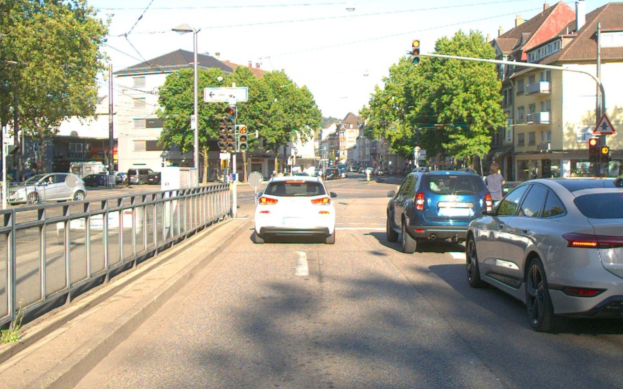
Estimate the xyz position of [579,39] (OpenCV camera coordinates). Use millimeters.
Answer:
(24759, -13590, 67892)

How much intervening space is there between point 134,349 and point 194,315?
5.06 feet

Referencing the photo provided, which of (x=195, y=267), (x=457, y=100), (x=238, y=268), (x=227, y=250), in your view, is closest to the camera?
(x=195, y=267)

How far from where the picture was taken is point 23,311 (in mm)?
6245

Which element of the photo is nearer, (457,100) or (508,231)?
(508,231)

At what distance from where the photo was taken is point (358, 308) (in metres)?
8.69

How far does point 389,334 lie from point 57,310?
3.23 metres

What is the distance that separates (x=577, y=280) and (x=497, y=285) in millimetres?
3181

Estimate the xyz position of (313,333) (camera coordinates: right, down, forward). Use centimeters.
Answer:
(2, 127, 719)

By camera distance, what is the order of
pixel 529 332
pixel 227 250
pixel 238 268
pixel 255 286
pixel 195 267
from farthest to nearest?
pixel 227 250 → pixel 238 268 → pixel 195 267 → pixel 255 286 → pixel 529 332

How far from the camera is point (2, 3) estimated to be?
158 ft

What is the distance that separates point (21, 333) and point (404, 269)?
7.06 metres

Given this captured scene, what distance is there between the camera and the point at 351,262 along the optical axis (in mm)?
13098

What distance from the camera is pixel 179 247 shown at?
13402mm

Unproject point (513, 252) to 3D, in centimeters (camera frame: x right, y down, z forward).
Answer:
(230, 63, 843)

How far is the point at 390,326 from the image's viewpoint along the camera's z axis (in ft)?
24.9

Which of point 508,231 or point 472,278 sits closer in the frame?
point 508,231

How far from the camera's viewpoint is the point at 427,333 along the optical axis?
7300mm

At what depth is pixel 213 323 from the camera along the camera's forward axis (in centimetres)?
774

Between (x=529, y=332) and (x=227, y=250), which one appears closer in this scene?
(x=529, y=332)

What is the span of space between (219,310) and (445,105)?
69.9 meters

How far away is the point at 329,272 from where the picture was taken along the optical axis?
11730mm

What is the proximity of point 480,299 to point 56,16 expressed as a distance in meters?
48.4
